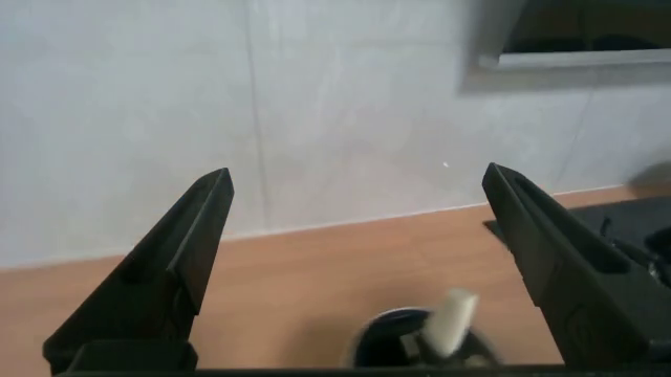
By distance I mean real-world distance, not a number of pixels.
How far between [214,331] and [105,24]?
0.525m

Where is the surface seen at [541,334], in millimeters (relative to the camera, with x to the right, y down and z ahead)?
(354, 244, 576)

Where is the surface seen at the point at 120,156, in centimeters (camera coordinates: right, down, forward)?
(-41.0, -6.8, 64.9)

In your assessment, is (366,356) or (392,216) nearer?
(366,356)

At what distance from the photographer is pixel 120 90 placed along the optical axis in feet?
1.953

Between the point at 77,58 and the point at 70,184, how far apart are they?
0.243 metres

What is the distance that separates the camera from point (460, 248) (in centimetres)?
78.2

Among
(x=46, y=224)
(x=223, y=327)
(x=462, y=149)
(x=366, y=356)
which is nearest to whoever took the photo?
(x=366, y=356)

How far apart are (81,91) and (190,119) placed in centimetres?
17.8

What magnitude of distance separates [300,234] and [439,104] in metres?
0.433

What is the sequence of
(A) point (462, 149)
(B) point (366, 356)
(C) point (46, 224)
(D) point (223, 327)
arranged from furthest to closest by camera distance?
(A) point (462, 149), (C) point (46, 224), (D) point (223, 327), (B) point (366, 356)

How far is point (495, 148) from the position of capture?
2.847 feet

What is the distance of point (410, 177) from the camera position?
2.775 ft

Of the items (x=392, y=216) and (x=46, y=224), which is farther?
(x=392, y=216)

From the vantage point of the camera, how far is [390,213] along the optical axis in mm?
886

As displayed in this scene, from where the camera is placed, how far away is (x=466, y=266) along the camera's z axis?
728 millimetres

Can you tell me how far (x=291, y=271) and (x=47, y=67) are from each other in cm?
54.5

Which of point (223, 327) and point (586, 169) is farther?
point (586, 169)

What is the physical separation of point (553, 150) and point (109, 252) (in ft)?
3.658

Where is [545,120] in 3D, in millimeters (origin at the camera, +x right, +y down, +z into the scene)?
(536, -181, 859)

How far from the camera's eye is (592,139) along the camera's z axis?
2.844ft

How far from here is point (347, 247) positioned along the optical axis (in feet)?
2.490

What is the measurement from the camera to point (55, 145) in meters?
0.611
